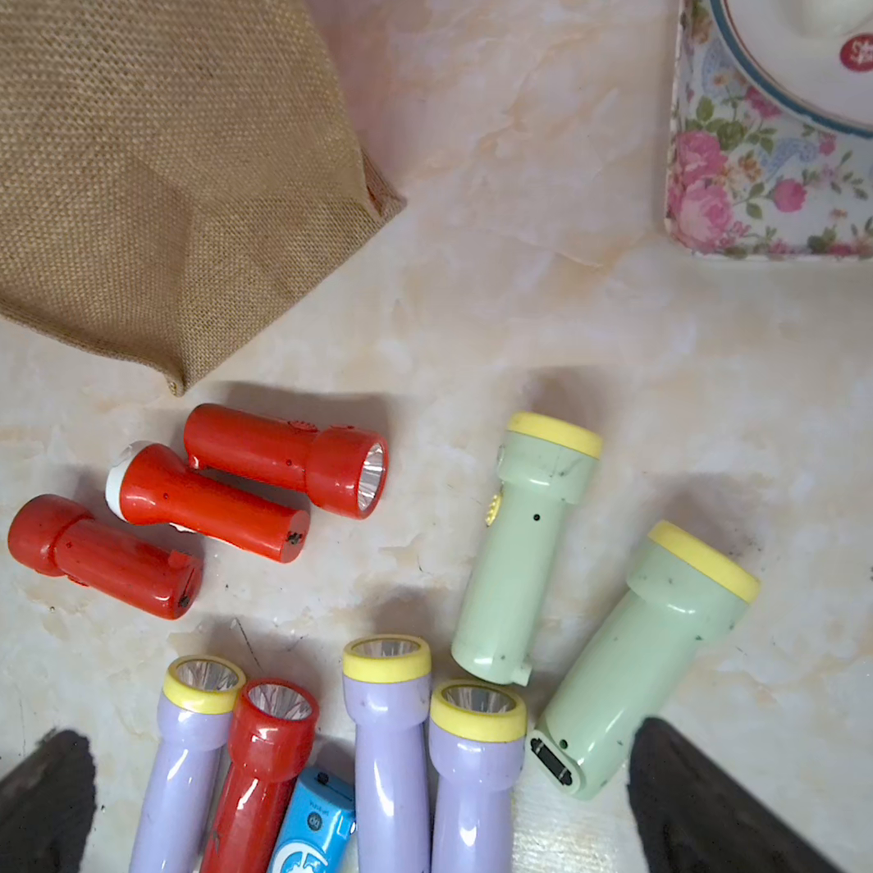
Does the end effector have to travel left to line up with the floral tray at [870, 201]? True or false?
False
From the wrist camera's point of view, how high or low is the floral tray at [870, 201] relative to the gripper's aim? Tell me briefly.
Offset is 67 millimetres up.
